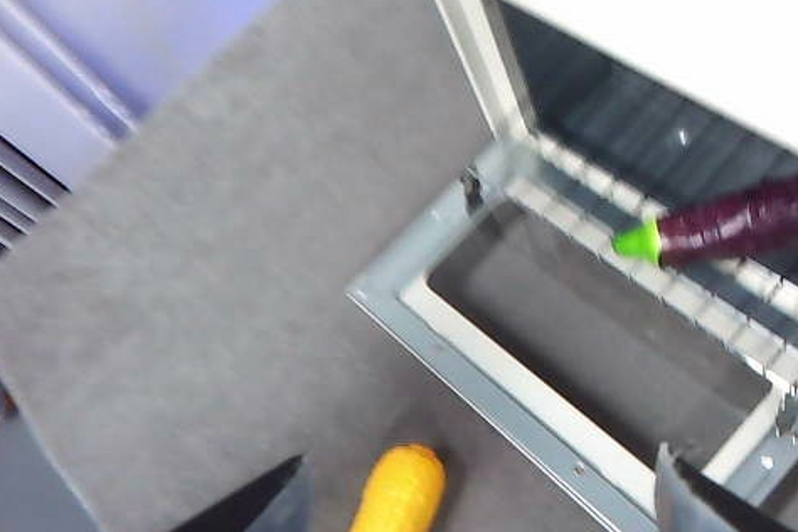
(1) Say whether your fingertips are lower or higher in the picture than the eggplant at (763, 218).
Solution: In the picture, the fingertips appear lower than the eggplant at (763, 218).
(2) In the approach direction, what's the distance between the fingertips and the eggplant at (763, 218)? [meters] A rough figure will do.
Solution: Estimated 0.26 m.
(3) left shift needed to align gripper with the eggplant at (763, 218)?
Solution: no
